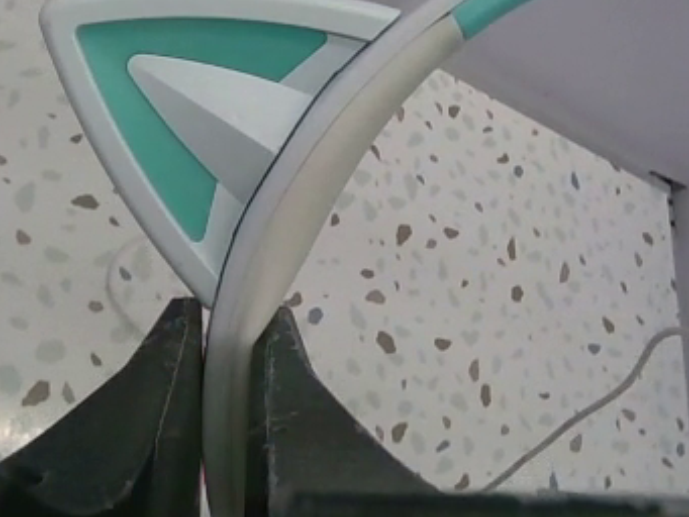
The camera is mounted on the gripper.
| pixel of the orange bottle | orange bottle not visible |
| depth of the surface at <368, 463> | 8 cm |
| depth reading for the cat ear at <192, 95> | 12 cm |
